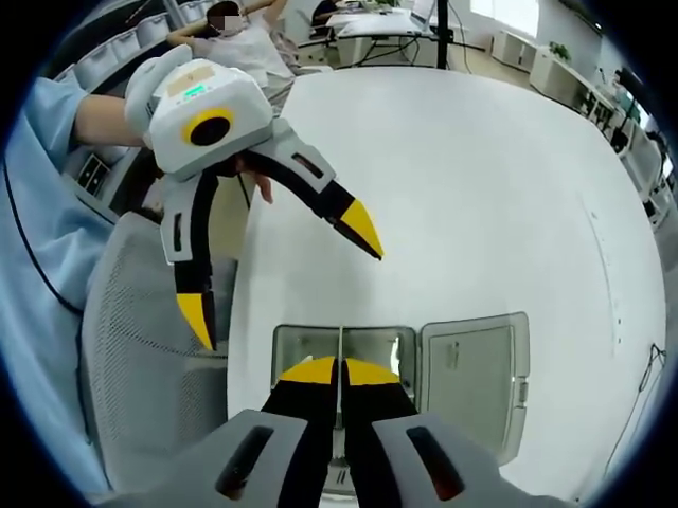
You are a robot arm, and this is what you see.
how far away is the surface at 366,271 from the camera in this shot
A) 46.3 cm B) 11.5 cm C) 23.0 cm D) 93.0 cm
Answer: C)
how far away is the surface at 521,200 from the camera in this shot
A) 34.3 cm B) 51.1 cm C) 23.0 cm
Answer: C)
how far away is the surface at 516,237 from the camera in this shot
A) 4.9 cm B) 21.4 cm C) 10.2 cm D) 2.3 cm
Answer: B)
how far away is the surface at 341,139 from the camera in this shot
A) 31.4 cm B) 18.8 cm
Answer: A)
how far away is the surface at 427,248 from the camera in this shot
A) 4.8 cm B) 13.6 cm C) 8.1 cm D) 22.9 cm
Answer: D)
